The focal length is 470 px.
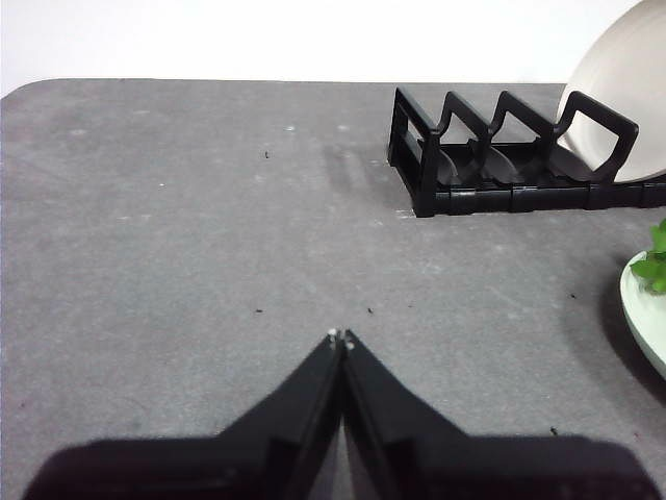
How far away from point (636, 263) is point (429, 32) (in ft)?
1.707

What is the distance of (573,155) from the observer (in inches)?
18.57

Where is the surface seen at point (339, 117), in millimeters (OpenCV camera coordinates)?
(-1, -171, 605)

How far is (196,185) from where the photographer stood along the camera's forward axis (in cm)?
43.6

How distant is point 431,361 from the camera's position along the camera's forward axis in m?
0.277

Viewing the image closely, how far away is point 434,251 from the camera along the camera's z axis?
1.213 ft

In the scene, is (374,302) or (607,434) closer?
(607,434)

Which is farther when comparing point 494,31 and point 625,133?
point 494,31

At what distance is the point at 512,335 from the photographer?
29.8 centimetres

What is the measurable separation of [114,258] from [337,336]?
0.272 metres

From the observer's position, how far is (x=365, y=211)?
41.5 cm

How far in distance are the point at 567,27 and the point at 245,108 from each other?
51.8cm

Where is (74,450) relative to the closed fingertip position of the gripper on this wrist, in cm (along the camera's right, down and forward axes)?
(-3.1, -0.3, -7.7)

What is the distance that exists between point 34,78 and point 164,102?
22.4 centimetres

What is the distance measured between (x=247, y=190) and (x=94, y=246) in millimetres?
138

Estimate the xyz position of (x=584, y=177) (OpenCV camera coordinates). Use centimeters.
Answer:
(22.6, -6.8, 44.0)

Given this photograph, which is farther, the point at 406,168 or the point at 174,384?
the point at 406,168

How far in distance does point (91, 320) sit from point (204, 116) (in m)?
0.357

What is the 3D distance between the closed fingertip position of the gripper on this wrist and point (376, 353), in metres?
0.153

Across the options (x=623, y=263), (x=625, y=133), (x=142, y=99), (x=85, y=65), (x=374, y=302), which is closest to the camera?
(x=374, y=302)

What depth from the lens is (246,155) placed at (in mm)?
495

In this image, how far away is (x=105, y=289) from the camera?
0.314 metres

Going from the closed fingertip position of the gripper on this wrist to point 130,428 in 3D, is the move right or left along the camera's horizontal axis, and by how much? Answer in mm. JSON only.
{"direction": "left", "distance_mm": 103}

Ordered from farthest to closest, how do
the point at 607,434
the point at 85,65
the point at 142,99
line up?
the point at 85,65 > the point at 142,99 > the point at 607,434

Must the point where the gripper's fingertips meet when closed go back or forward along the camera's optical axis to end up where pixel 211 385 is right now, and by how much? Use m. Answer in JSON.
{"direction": "forward", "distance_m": 0.123}

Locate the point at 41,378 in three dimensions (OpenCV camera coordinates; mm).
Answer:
(-161, 69, 254)

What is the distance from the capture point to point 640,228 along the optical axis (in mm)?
413
